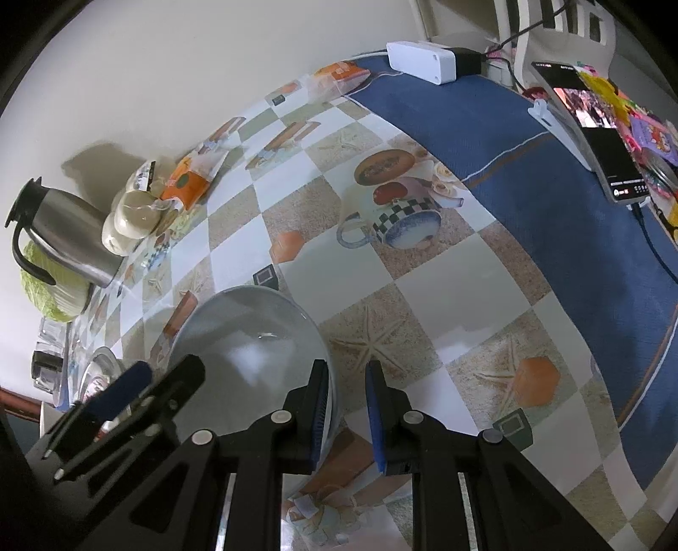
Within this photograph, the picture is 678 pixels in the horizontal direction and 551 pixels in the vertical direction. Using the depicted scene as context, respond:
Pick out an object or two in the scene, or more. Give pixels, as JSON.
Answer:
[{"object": "clear glass plate", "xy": [246, 339]}]

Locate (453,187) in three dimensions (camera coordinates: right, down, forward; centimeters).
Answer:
(8.2, -8.4, 17.0)

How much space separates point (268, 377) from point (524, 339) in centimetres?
15.9

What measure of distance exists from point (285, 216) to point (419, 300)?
13.4 cm

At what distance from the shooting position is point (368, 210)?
18.5 cm

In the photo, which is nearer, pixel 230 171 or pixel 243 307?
pixel 243 307

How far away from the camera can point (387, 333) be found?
0.499ft

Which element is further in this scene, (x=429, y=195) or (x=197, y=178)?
(x=197, y=178)

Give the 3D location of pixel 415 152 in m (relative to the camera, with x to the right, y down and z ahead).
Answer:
(0.061, -0.124, 0.190)

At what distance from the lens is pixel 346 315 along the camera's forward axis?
0.540ft

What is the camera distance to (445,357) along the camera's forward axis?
0.447ft

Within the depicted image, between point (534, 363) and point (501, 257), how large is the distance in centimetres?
6.9

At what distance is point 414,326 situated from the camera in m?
0.148

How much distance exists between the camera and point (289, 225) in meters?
0.207

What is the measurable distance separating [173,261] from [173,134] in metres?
0.282

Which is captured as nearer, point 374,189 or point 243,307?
point 243,307

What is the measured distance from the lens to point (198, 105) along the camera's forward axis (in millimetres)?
305

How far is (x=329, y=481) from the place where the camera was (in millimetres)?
130
